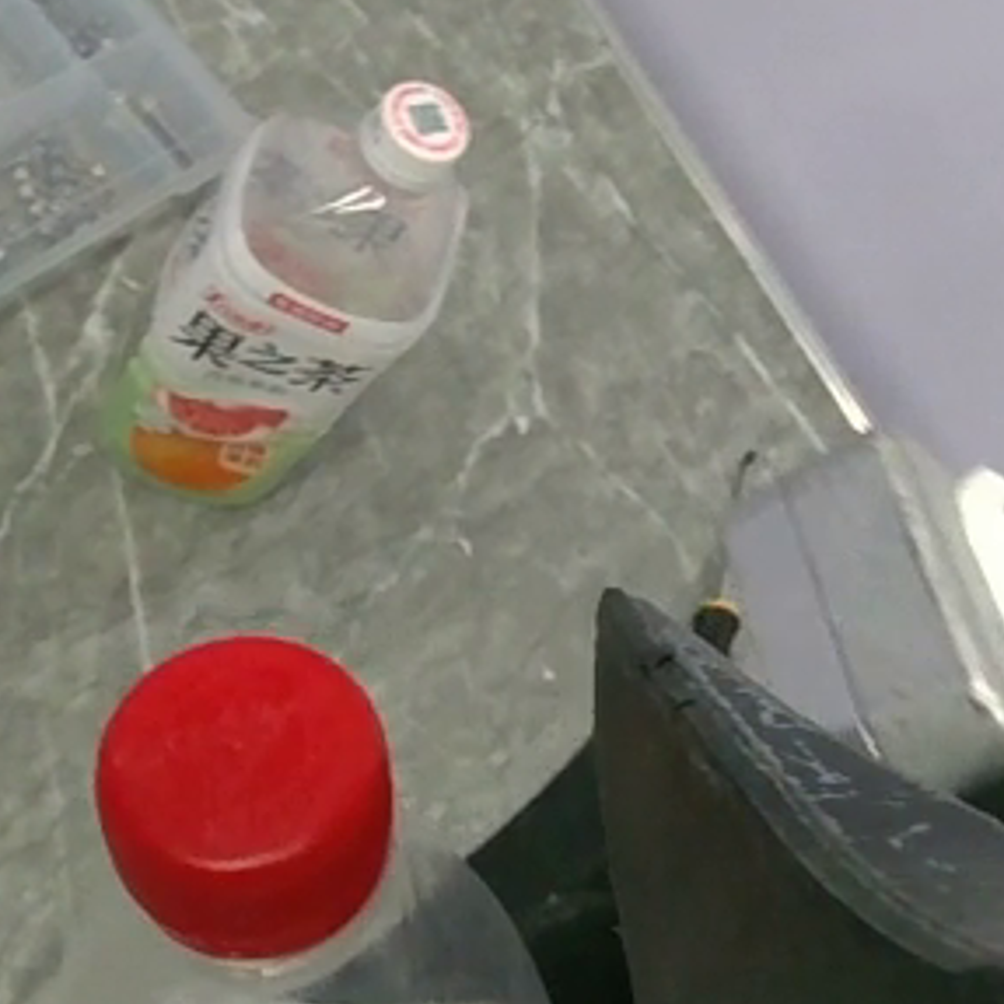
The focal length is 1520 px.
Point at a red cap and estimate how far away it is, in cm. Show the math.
Pixel: (246, 774)
Endpoints: (244, 638), (244, 956)
Size in pixels = 956 − 638 = 318 px
Actual size ≈ 3.4 cm
Depth = focal length × actual size ÷ size in pixels = 1520 × 3.4 ÷ 318 = 16.3 cm
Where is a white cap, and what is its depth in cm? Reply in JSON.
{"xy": [421, 120], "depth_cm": 46.0}
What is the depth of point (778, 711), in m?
0.11
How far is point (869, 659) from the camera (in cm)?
16.0
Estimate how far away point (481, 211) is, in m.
0.77
